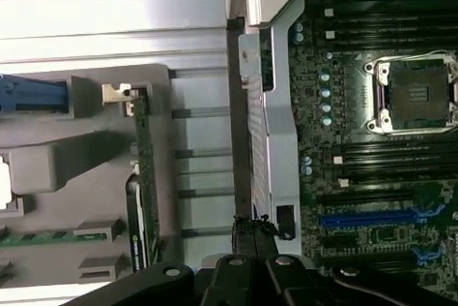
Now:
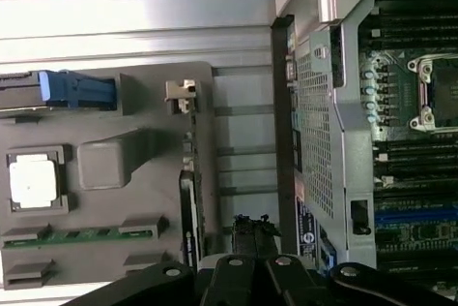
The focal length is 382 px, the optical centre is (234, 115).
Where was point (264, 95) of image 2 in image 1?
[221, 97]
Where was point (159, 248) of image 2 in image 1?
[116, 250]
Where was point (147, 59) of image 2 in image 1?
[104, 62]
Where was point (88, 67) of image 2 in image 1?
[43, 69]
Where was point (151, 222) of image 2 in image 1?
[106, 224]
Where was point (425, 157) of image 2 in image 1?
[383, 159]
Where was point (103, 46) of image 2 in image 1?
[61, 49]
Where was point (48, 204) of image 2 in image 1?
[4, 207]
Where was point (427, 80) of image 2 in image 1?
[384, 82]
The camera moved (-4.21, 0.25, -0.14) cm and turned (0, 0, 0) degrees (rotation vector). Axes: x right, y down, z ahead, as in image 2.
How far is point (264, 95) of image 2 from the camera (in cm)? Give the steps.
Same point in image 1: (221, 97)
Lens distortion: small
Without the rotation = (221, 97) rotated by (0, 0, 0) degrees = (221, 97)
Shift in x = 221 − 264 = -43 px
Pixels from centre = 221 − 234 = -13 px
Depth = (focal length × move right − pixels from centre × move ahead) / shift = (382 × (-4.21) − (-13) × (-0.14)) / (-43) = (-1608.22 − 1.82) / (-43) = -1610.04 / (-43) = 37.4 cm
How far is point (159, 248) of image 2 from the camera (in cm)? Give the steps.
Same point in image 1: (116, 250)
Lens distortion: small
Without the rotation = (116, 250) rotated by (0, 0, 0) degrees = (116, 250)
Shift in x = 116 − 159 = -43 px
Pixels from centre = 116 − 234 = -118 px
Depth = (focal length × move right − pixels from centre × move ahead) / shift = (382 × (-4.21) − (-118) × (-0.14)) / (-43) = (-1608.22 − 16.52) / (-43) = -1624.74 / (-43) = 37.8 cm
